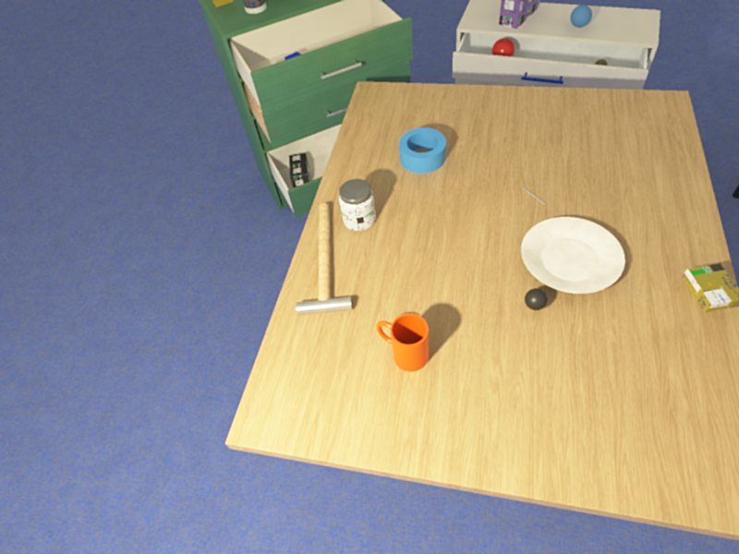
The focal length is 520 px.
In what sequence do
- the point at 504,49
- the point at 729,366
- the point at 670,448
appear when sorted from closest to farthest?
the point at 670,448 < the point at 729,366 < the point at 504,49

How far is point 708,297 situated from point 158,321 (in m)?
1.648

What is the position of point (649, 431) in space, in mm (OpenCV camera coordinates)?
(460, 254, 861)

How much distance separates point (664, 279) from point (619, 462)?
395 millimetres

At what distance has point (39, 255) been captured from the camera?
2.126 metres

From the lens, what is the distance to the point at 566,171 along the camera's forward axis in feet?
4.063

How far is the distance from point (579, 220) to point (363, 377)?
57.0 centimetres

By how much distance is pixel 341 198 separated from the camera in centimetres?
112.9

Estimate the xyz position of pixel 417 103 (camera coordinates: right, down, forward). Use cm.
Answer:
(13.2, -48.0, 145.3)

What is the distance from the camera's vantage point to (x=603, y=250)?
1078 millimetres

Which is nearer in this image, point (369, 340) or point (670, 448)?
point (670, 448)

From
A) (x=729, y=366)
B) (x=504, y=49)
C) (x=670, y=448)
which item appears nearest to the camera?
(x=670, y=448)

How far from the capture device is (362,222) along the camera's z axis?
1.165 m

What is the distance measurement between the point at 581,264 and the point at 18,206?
2363mm

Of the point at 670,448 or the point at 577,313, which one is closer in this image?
the point at 670,448

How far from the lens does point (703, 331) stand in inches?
37.70

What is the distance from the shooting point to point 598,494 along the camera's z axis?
0.812 m

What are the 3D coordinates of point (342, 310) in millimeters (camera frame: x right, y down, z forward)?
(-55, 68, 1054)

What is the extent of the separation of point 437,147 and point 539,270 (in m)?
0.405

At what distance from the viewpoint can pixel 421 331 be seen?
3.126 ft

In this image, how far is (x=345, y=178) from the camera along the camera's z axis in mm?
1299

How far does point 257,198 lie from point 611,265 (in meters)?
1.527

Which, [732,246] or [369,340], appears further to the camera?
[732,246]
